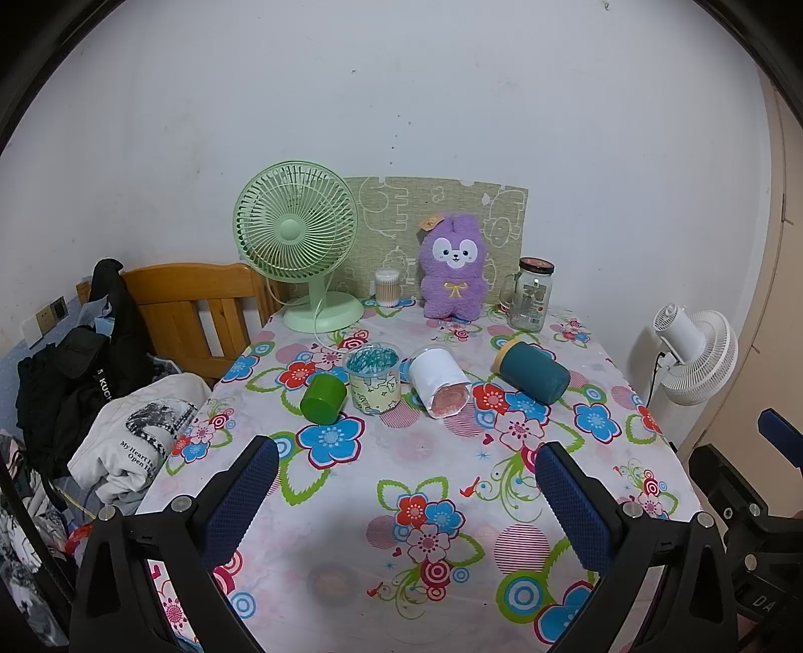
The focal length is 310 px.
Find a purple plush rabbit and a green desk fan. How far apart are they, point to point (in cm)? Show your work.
Purple plush rabbit: at (452, 250), depth ≈ 59.5 cm
Green desk fan: at (296, 212), depth ≈ 43.0 cm
Offset across the image ≈ 26.7 cm
Depth offset = 59.5 - 43.0 = 16.5 cm
Total distance = √(offset across the image² + depth offset²) = √(26.7² + 16.5²) = 31.4 cm
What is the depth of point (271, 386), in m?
0.449
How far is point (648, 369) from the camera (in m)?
0.818
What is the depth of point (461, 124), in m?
0.516
